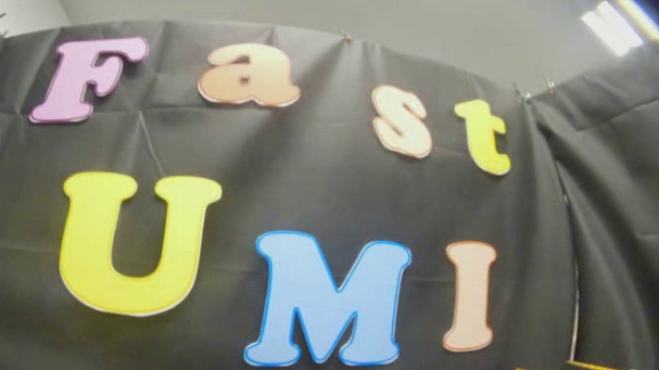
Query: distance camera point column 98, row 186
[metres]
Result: 0.625m.
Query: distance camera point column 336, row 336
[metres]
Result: 0.678m.
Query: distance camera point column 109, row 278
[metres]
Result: 0.560m.
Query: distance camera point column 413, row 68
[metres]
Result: 1.080m.
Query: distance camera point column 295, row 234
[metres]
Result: 0.725m.
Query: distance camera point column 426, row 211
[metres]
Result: 0.872m.
